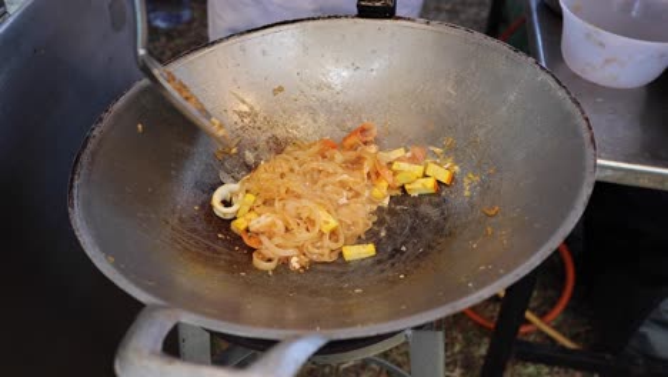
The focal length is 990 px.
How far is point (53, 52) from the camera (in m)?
1.07
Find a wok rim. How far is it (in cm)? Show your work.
Location: (356, 329)
Opposite edges: (73, 226), (591, 192)
Size in pixels = √((591 - 73)² + (226 - 192)²) = 519 px
Real size ≈ 42.7 cm
Depth = focal length × real size / size in pixels = 990 × 42.7 / 519 = 81.5 cm
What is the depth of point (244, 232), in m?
0.97
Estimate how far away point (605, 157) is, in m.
0.99
